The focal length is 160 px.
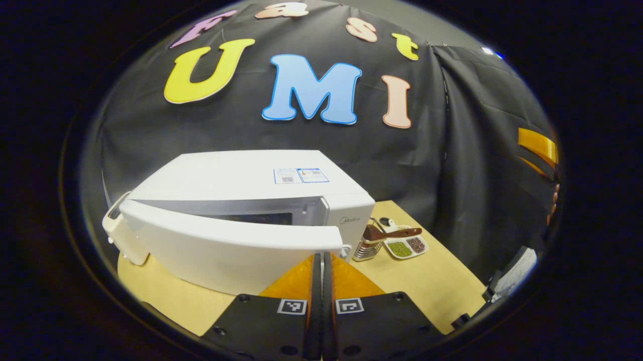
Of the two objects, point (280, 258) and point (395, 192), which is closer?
point (280, 258)

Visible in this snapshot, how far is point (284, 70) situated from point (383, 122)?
1.501 feet

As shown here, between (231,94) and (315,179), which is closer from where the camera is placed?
(315,179)

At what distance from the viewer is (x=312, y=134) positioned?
1.797 feet

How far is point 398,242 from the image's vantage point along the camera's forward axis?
0.475 meters

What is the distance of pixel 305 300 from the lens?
0.208ft

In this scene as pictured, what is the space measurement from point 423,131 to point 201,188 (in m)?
0.900

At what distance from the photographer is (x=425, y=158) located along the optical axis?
0.705 m

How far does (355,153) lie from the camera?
2.039 ft

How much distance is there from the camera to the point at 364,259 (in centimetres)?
41.3

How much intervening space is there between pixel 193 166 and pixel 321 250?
1.041 feet

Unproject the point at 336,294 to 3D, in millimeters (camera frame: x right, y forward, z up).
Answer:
(9, 73, -74)

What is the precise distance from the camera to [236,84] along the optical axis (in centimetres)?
37.4

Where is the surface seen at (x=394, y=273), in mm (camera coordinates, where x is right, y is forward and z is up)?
(213, 365, -297)

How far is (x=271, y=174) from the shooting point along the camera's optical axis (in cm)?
26.9

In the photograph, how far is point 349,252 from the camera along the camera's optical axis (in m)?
0.285

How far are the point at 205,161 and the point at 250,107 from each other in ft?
0.889

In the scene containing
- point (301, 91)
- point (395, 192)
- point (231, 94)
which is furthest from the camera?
point (395, 192)

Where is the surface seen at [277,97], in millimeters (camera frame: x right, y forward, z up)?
(-147, 450, 326)

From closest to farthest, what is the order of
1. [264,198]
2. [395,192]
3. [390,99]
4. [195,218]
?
1. [195,218]
2. [264,198]
3. [390,99]
4. [395,192]

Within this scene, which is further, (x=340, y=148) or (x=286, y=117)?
(x=340, y=148)

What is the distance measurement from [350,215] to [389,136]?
55.5 centimetres

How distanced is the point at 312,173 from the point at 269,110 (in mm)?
345
